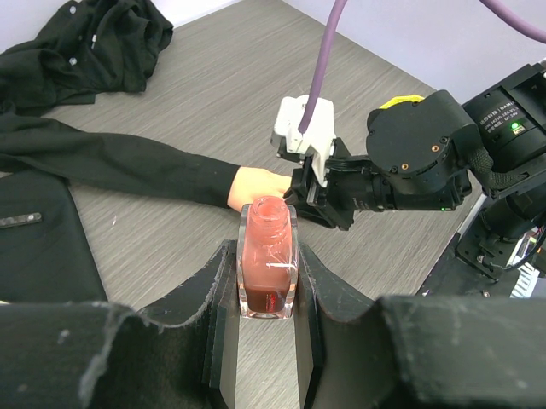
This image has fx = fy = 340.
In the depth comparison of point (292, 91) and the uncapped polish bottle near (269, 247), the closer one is the uncapped polish bottle near (269, 247).
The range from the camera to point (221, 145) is 56.1 cm.
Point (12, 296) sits 38.8 cm from the camera.
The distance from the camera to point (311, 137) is 26.8 cm.
